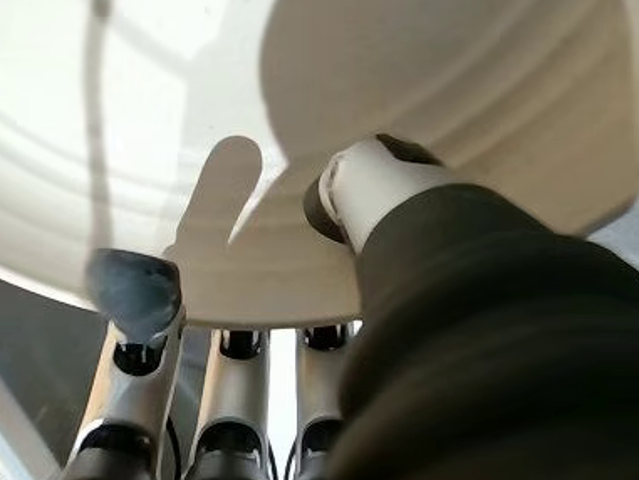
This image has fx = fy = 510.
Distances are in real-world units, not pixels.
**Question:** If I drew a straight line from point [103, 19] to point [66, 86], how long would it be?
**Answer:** It comes to 2 centimetres.

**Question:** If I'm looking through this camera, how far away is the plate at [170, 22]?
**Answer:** About 12 centimetres.

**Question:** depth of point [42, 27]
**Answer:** Looks like 11 centimetres.

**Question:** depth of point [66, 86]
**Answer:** Point [66, 86] sits about 12 centimetres away.

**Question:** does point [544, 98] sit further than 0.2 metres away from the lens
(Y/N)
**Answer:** N.

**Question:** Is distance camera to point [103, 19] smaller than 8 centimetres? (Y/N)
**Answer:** N.

